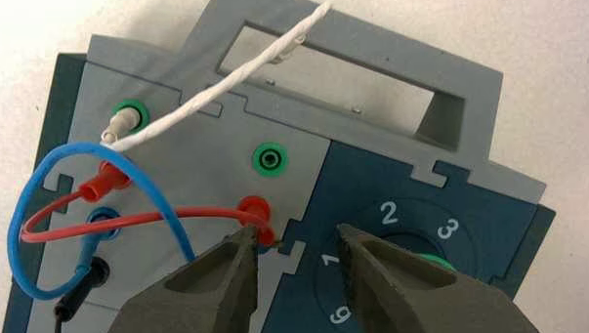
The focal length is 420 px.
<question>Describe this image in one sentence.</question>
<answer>A grey and dark blue device with a handle, coloured sockets and plugged-in wires sits on a pale surface, with dark gripper fingers in front of it.</answer>
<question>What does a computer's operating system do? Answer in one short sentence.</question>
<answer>It manages the computer's hardware and lets other programs run.</answer>
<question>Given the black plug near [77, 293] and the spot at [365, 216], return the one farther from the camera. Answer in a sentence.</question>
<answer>That's the spot at [365, 216].</answer>
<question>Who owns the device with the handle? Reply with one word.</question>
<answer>Unknown</answer>
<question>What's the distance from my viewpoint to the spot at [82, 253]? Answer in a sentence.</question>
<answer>I'd estimate 167 mm.</answer>
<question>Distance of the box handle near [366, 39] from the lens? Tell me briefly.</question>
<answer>About 165 mm.</answer>
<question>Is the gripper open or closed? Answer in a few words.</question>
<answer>It is open.</answer>
